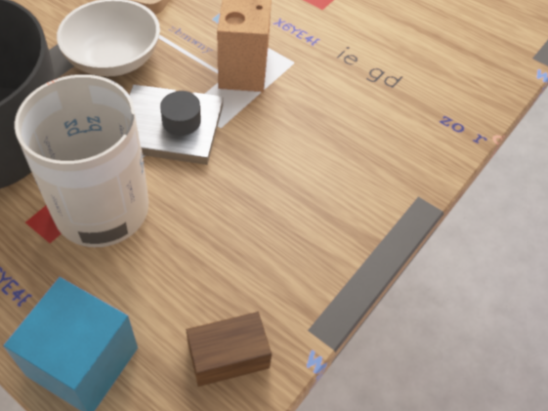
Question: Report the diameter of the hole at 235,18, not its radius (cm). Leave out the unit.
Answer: 1.8

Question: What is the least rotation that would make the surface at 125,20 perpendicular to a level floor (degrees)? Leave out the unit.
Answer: 38

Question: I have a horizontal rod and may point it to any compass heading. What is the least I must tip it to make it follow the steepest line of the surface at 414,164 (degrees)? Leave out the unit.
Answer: 0

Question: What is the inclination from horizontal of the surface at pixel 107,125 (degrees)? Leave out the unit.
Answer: 90

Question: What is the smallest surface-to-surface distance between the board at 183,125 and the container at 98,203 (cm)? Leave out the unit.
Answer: 1.9

